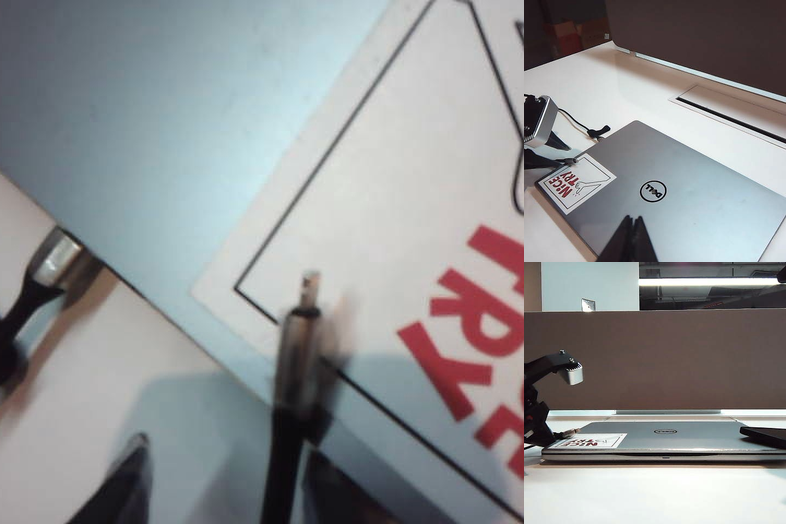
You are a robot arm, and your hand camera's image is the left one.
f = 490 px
In the end effector frame, the vertical misalignment between the approach axis and the silvery connector at 57,255 is 1.5 centimetres up.
Lining my fingers up with the silvery connector at 57,255 takes a sideways move of 5.0 centimetres left.
From the look of it, the silvery connector at 57,255 is 13.5 centimetres from the camera.
